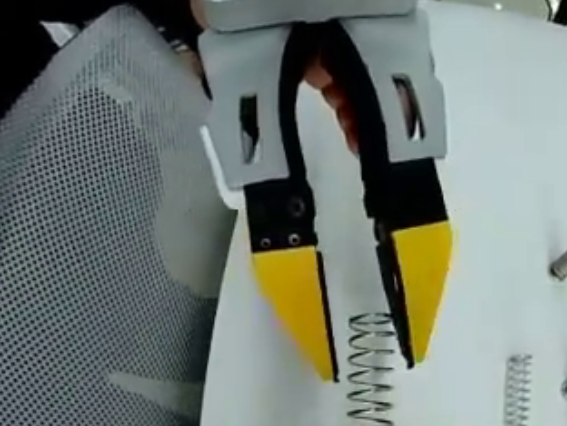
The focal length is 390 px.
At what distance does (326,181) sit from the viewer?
0.311 metres

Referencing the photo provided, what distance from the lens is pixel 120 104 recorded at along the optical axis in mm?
236

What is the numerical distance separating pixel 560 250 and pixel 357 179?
0.175 metres

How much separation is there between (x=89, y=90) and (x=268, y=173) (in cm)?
16.6

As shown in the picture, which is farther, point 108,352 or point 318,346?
point 108,352

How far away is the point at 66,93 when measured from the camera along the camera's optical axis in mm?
203

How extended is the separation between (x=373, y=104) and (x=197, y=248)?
20.1 cm

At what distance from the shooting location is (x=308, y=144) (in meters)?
0.336

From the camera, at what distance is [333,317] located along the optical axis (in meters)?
0.248

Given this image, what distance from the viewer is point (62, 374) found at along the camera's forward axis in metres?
0.186

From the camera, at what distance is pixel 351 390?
0.218 m

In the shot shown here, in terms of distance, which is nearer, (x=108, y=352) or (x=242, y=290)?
(x=108, y=352)

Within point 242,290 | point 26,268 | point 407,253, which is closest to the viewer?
point 407,253

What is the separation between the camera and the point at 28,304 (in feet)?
0.584

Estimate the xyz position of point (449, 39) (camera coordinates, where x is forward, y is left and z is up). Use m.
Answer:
(0.406, -0.187, 0.219)

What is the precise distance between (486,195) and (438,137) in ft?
0.633

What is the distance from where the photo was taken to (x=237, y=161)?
12.6cm

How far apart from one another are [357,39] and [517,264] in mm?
211

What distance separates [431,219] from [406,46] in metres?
0.064

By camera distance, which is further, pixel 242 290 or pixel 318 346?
pixel 242 290

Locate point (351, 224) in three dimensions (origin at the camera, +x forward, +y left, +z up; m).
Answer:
(0.285, -0.051, -0.008)

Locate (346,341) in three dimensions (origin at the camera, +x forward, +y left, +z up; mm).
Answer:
(238, -40, -82)

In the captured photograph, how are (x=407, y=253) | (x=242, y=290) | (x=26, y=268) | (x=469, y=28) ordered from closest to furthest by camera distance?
1. (x=407, y=253)
2. (x=26, y=268)
3. (x=242, y=290)
4. (x=469, y=28)
